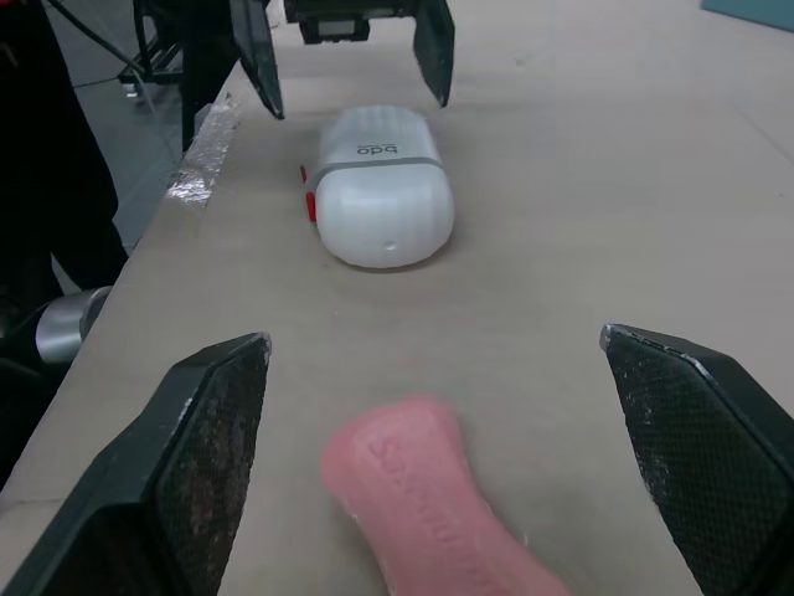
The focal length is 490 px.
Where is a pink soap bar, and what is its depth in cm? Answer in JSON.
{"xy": [395, 466], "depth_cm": 14.2}
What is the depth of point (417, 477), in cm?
14.0
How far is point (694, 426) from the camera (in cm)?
7.1
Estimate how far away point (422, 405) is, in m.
0.16
